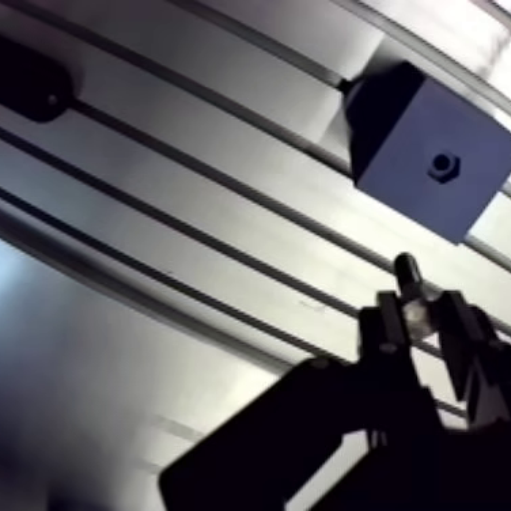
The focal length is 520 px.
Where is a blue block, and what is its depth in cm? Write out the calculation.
Position in the image: (434, 154)
Endpoints: (379, 201), (453, 90)
Apparent size = sqrt((453 - 379)**2 + (201 - 90)**2) = 133 px
Real size ~ 7.6 cm
Depth = focal length * real size / apparent size = 520 * 7.6 / 133 = 29.7 cm
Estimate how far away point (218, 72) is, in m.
0.326
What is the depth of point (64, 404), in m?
0.461
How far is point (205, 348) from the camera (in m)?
0.422
